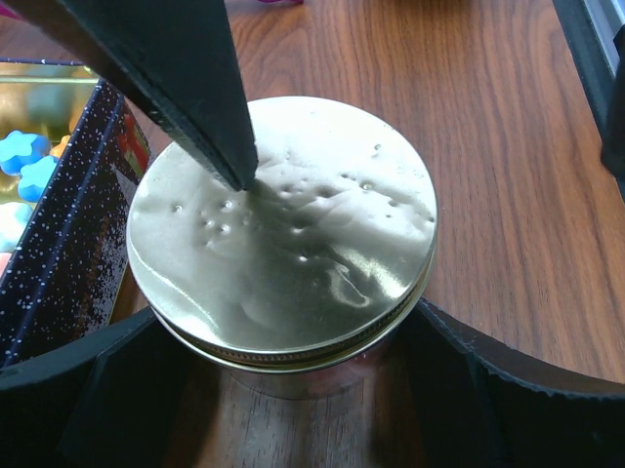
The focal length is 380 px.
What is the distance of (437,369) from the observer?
0.076 metres

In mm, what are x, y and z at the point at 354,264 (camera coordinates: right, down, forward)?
(8, 6, 89)

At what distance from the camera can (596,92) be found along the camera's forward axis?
0.244 meters

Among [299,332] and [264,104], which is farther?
[264,104]

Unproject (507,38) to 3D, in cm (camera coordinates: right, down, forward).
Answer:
(12.2, -12.9, 24.3)

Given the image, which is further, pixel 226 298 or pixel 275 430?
pixel 275 430

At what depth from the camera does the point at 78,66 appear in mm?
155

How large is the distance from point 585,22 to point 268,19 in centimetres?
23.1

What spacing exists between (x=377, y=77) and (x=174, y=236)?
0.177 m

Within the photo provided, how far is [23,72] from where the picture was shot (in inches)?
6.36

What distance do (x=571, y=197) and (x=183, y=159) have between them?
0.175 m

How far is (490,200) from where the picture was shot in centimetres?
18.0

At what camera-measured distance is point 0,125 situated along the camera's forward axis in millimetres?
188

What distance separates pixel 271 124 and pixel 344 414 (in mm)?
102

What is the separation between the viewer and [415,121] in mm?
207

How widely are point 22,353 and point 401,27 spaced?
0.869 feet

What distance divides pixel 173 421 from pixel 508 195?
16.8 centimetres

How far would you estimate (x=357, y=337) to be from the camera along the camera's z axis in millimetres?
84

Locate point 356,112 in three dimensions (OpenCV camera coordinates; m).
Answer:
(0.012, -0.038, 0.115)

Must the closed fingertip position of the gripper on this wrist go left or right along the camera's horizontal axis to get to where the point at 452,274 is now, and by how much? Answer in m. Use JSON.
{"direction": "right", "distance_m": 0.065}

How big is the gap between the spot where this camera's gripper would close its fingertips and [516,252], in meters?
0.098

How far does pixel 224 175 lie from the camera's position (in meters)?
0.092

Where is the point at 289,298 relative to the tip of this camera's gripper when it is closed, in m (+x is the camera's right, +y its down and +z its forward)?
(0.002, -0.010, -0.062)

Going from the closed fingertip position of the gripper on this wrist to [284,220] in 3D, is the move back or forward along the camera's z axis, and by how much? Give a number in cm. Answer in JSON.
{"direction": "back", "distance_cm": 5.2}

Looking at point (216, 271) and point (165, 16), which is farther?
point (216, 271)

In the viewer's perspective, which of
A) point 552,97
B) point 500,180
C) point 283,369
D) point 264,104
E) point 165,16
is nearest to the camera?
point 165,16

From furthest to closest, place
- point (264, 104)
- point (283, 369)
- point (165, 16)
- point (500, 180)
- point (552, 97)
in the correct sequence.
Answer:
1. point (552, 97)
2. point (500, 180)
3. point (264, 104)
4. point (283, 369)
5. point (165, 16)
